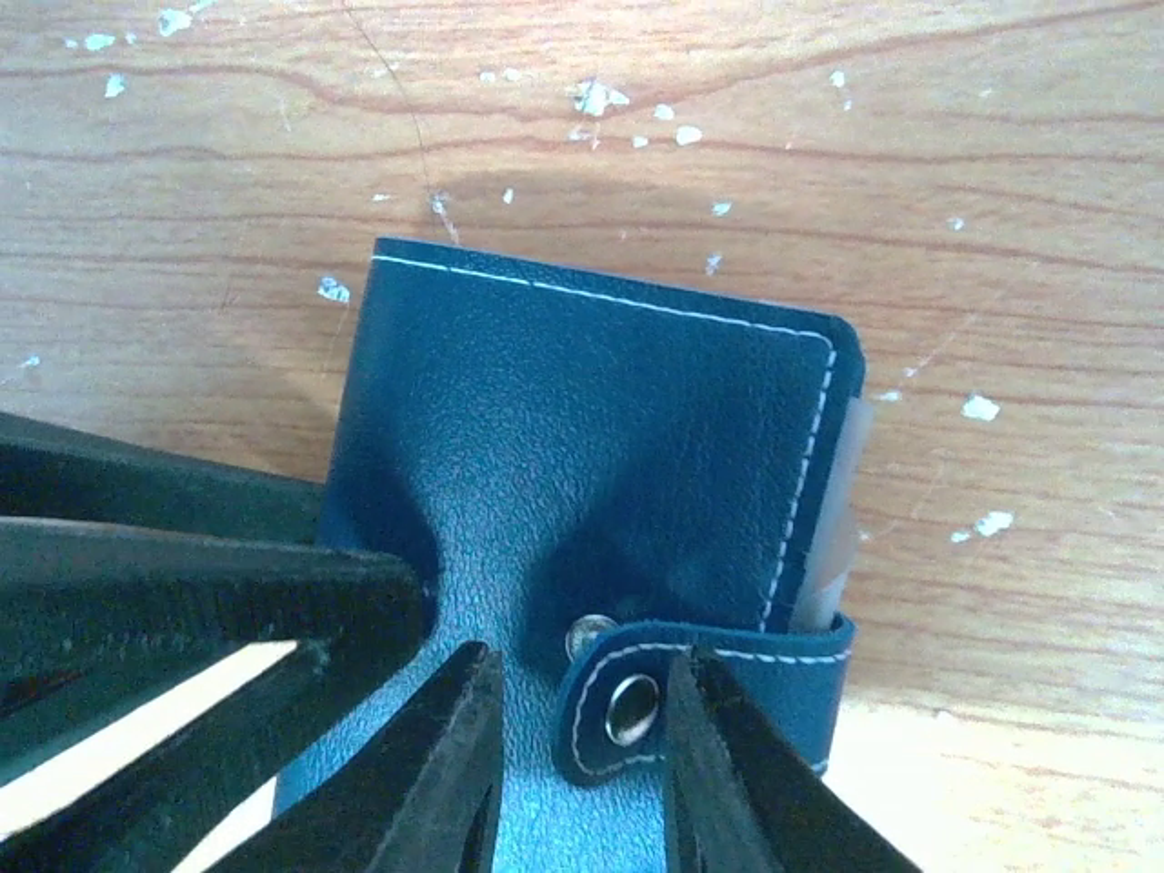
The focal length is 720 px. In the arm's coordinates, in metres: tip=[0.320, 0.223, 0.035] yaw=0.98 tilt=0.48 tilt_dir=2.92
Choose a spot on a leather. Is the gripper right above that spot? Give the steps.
Leather: pixel (575, 444)
Where the gripper would land: (592, 675)
Error right in the image ≈ -0.004 m
Error up in the image ≈ 0.031 m
Image right, in the arm's axes = (cos(yaw), sin(yaw)) = (cos(0.98), sin(0.98)) = (0.557, 0.830)
Image up, in the arm's axes = (-sin(yaw), cos(yaw)) = (-0.830, 0.557)
Move = error right × image right + error up × image up = -0.004 × (0.557, 0.830) + 0.031 × (-0.830, 0.557) = (-0.028, 0.014) m
Goal = tip + move = (0.320, 0.223) + (-0.028, 0.014) = (0.292, 0.237) m
Distance to move = √((-0.028)² + 0.014²) = 0.031 m
Lined up (within 0.02 m)? 0.031 ≥ 0.02, so no
